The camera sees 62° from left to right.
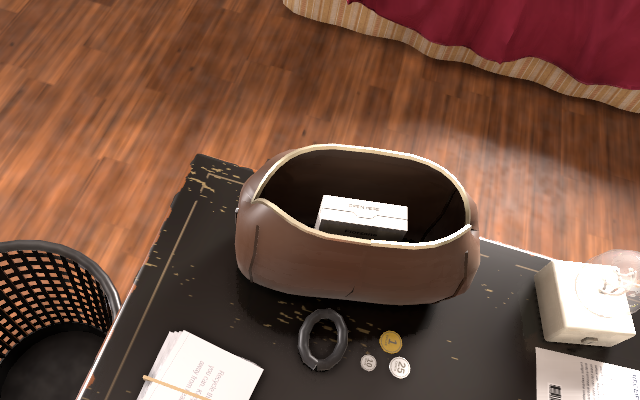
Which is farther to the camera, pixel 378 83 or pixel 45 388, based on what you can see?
pixel 378 83

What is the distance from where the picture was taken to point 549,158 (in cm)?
137.4

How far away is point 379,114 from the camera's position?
137.1 centimetres

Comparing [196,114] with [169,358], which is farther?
[196,114]

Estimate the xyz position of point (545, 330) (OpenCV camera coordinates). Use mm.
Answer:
(265, 153, 630)

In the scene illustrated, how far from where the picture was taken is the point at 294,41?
1463mm

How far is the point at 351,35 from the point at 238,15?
318 mm

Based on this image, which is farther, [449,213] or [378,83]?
[378,83]

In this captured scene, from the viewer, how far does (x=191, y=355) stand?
0.560 meters

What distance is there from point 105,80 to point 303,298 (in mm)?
944

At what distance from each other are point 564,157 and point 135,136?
1066 mm

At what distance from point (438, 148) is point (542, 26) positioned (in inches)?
15.16

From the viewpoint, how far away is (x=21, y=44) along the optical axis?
1.328 meters

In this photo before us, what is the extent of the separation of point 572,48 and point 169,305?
1.200 metres

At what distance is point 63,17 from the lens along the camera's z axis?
4.569 feet

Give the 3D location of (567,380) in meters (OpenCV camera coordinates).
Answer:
(0.282, 0.205, 0.610)

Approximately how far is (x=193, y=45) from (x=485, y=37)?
0.749 meters

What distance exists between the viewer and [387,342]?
1.981ft

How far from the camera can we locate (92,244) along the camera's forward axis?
109.0cm

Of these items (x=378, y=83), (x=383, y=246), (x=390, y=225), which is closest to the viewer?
(x=383, y=246)

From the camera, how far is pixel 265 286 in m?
0.606

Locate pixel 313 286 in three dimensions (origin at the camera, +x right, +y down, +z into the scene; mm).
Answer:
(-7, 90, 559)

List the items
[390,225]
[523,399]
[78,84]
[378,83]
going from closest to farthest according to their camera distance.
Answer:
[390,225] → [523,399] → [78,84] → [378,83]
